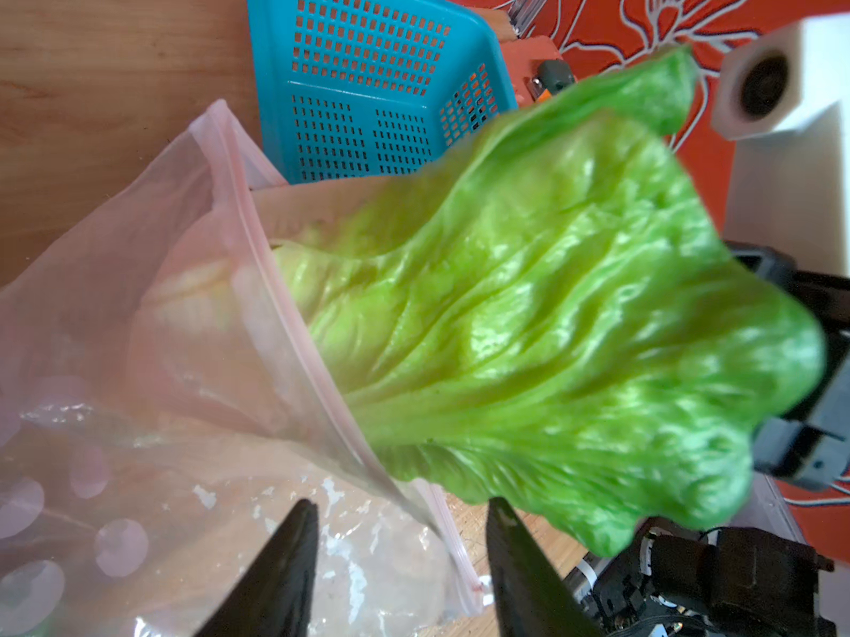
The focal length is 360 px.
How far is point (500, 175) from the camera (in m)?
0.079
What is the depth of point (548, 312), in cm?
8.2
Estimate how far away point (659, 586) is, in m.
0.400
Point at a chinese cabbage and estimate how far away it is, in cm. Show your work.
Position in the image: (546, 344)
Opposite edges: (487, 124), (632, 533)
Span in the image = sqrt((632 - 487)**2 + (533 - 124)**2) = 434 px
Real span ~ 11.1 cm
Depth = focal length * real span / span in the image = 360 * 11.1 / 434 = 9.2 cm
